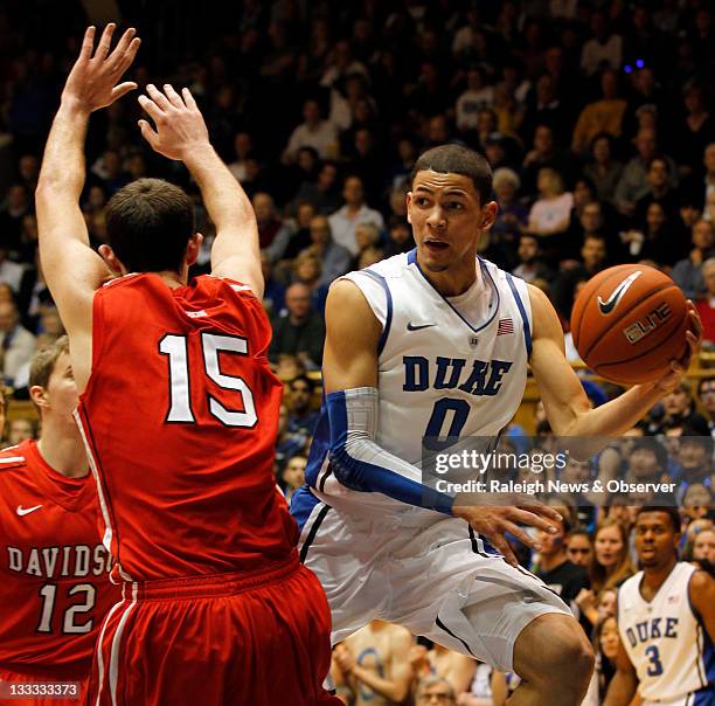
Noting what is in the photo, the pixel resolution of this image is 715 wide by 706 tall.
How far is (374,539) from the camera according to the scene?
4863 mm

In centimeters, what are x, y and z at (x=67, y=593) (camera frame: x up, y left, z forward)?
(-87, 105, 474)

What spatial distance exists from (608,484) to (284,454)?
2.61m

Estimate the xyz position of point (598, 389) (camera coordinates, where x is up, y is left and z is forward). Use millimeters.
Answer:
(-245, -1604, 8734)

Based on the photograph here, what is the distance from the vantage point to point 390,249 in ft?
39.9

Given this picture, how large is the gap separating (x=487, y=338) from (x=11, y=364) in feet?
27.9

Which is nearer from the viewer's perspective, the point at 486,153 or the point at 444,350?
the point at 444,350

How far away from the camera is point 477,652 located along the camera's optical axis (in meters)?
4.60

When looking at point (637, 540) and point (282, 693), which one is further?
point (637, 540)

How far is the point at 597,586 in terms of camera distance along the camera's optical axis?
791 cm

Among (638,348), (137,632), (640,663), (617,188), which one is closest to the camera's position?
(137,632)

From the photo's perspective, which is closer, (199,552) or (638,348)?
(199,552)

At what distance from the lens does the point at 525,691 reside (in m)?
4.41

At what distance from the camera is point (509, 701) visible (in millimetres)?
4465

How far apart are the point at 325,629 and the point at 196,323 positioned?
0.97m

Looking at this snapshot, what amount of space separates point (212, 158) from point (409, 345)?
0.99 meters

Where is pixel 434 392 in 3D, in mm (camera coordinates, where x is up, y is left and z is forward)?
(-142, -277, 4758)

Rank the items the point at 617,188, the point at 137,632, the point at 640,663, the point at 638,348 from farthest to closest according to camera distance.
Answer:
the point at 617,188
the point at 640,663
the point at 638,348
the point at 137,632

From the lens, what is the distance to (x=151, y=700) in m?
3.62

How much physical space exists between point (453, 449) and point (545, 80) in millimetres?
9078

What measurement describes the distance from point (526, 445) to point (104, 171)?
8.54 meters

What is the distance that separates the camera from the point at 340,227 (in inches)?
517

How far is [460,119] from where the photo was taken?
13.8m
